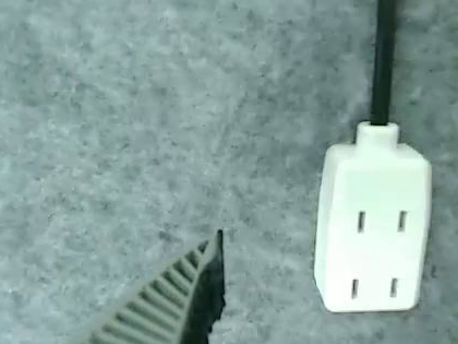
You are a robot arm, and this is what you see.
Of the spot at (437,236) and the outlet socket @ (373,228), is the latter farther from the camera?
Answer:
No
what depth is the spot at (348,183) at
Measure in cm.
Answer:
Depth: 13.6 cm.
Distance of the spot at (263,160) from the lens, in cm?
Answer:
Somewhere near 15.5 cm.
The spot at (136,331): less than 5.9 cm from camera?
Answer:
No
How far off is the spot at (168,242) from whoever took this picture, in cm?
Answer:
Around 16.5 cm.
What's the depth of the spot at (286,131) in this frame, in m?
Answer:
0.152 m or so.
